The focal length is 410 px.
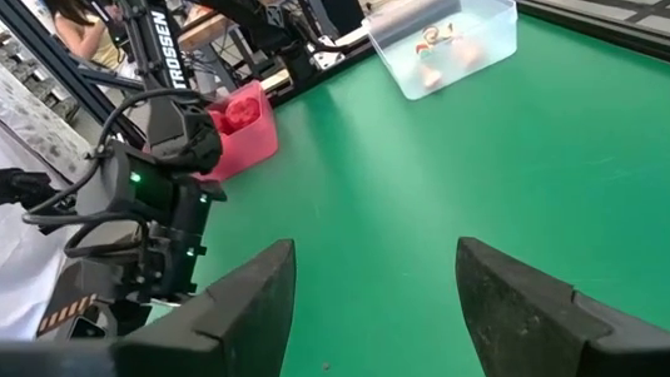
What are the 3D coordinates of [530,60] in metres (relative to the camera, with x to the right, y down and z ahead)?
(0.268, -0.175, 0.555)

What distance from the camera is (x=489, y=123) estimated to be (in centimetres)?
49.7

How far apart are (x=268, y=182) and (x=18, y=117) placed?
3.386 m

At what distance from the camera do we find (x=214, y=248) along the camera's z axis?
55.5 cm

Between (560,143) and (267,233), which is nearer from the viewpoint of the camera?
(560,143)

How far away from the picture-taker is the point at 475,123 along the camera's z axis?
1.662ft

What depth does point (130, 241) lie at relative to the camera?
0.396m

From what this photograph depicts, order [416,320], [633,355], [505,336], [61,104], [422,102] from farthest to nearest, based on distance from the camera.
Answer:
[61,104] → [422,102] → [416,320] → [505,336] → [633,355]

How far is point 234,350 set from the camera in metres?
0.062

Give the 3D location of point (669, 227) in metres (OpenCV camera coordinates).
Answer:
(0.258, 0.030, 0.309)

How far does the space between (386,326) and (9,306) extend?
294.9 centimetres

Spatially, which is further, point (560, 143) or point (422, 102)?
point (422, 102)

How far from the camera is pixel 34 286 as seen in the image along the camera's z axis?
2628 millimetres

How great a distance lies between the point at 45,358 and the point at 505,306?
2.92 inches

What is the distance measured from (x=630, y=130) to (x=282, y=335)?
0.435 meters

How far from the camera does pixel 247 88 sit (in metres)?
0.786

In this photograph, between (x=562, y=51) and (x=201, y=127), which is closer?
(x=201, y=127)

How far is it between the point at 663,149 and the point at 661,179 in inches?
1.53

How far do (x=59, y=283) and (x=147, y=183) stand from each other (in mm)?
2992

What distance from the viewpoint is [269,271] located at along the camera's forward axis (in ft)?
0.275

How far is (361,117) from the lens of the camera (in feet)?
2.121

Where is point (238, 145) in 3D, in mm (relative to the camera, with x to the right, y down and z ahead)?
(-153, -68, 654)

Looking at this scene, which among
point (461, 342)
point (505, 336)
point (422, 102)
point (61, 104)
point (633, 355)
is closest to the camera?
point (633, 355)
